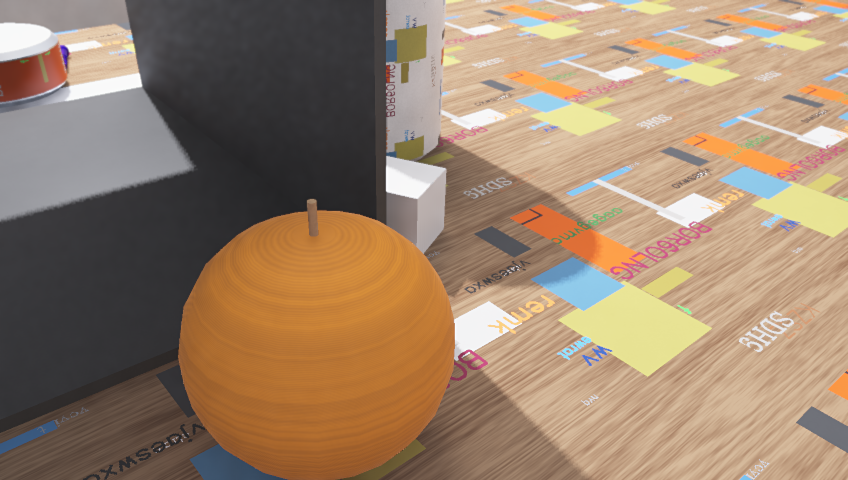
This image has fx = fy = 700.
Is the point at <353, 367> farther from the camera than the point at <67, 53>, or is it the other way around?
the point at <67, 53>

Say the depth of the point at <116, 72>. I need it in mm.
523 mm

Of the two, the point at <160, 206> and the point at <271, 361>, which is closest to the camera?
the point at <271, 361>

